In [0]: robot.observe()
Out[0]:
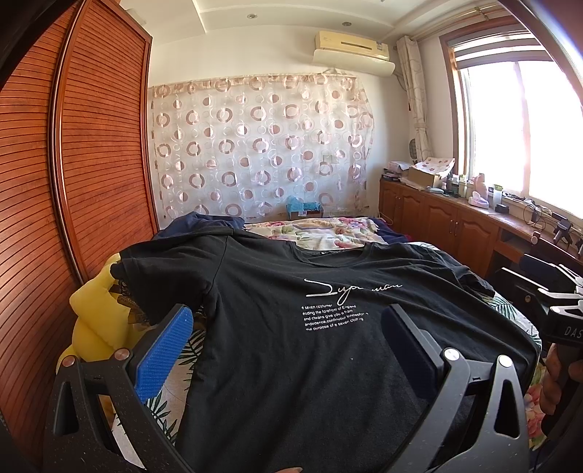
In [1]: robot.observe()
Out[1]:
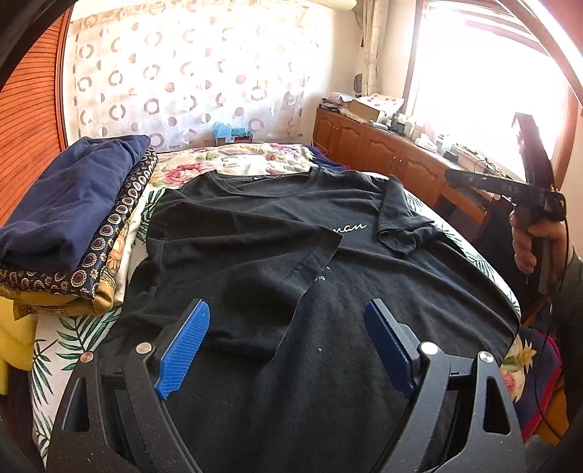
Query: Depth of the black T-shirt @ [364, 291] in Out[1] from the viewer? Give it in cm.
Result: 21.7 cm
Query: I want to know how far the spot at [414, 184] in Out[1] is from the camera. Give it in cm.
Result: 122.5 cm
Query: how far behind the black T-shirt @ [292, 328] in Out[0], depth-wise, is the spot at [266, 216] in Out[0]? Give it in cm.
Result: 179.6 cm
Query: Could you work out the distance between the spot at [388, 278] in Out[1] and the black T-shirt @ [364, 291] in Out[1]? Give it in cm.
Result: 3.9 cm
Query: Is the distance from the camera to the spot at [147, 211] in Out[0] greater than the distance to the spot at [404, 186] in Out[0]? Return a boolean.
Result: false
